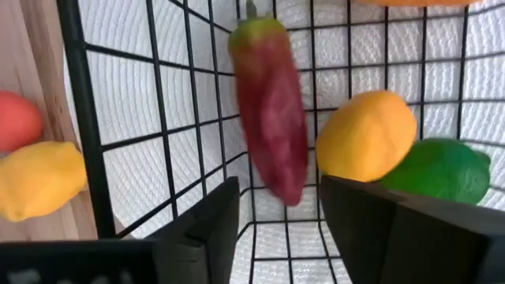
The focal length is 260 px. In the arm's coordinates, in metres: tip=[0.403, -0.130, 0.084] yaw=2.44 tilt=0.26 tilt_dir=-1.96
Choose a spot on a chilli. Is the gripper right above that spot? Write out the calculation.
Chilli: pixel (272, 118)
Where the gripper would land: (281, 163)
Offset right in the picture ≈ -0.005 m
Offset up in the picture ≈ 0.028 m
Picture right, in the arm's axes = (cos(yaw), sin(yaw)) = (cos(2.44), sin(2.44)) = (-0.764, 0.645)
Picture up, in the arm's axes = (-sin(yaw), cos(yaw)) = (-0.645, -0.764)
Move = offset right · picture right + offset up · picture up = -0.005 · (-0.764, 0.645) + 0.028 · (-0.645, -0.764) = (-0.014, -0.025) m
Target = tip + move = (0.403, -0.130) + (-0.014, -0.025) = (0.389, -0.155) m
Length of the move = √((-0.014)² + (-0.025)²) = 0.029 m
Lined up (within 0.02 m)? 0.029 ≥ 0.02, so no
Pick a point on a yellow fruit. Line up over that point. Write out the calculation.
Yellow fruit: pixel (364, 134)
Where the gripper would land: (281, 163)
Offset right in the picture ≈ 0.048 m
Offset up in the picture ≈ 0.019 m
Picture right, in the arm's axes = (cos(yaw), sin(yaw)) = (cos(2.44), sin(2.44)) = (-0.764, 0.645)
Picture up, in the arm's axes = (-sin(yaw), cos(yaw)) = (-0.645, -0.764)
Move = offset right · picture right + offset up · picture up = 0.048 · (-0.764, 0.645) + 0.019 · (-0.645, -0.764) = (-0.049, 0.016) m
Target = tip + move = (0.403, -0.130) + (-0.049, 0.016) = (0.354, -0.114) m
Length of the move = √((-0.049)² + 0.016²) = 0.052 m
Lined up before moving (within 0.02 m)? 0.052 ≥ 0.02, so no
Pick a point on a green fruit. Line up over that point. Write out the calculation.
Green fruit: pixel (442, 169)
Where the gripper would land: (281, 163)
Offset right in the picture ≈ 0.096 m
Offset up in the picture ≈ -0.002 m
Picture right, in the arm's axes = (cos(yaw), sin(yaw)) = (cos(2.44), sin(2.44)) = (-0.764, 0.645)
Picture up, in the arm's axes = (-sin(yaw), cos(yaw)) = (-0.645, -0.764)
Move = offset right · picture right + offset up · picture up = 0.096 · (-0.764, 0.645) + (-0.002) · (-0.645, -0.764) = (-0.072, 0.063) m
Target = tip + move = (0.403, -0.130) + (-0.072, 0.063) = (0.331, -0.067) m
Length of the move = √((-0.072)² + 0.063²) = 0.096 m
Lined up before moving (within 0.02 m)? 0.096 ≥ 0.02, so no
